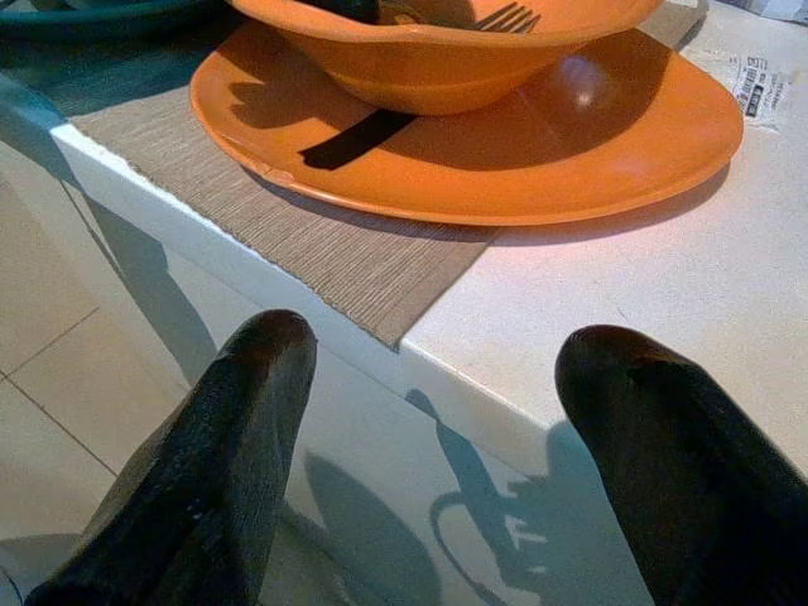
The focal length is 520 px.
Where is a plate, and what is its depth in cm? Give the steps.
Position in the image: (621, 126)
Opposite edges: (200, 119), (742, 132)
Size in pixels = √((742 - 200)² + (132 - 119)²) = 542 px
True size ≈ 20.9 cm
Depth = focal length × true size / size in pixels = 520 × 20.9 / 542 = 20.1 cm
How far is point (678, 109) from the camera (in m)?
0.22
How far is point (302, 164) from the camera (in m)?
0.19
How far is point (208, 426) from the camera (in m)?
0.06
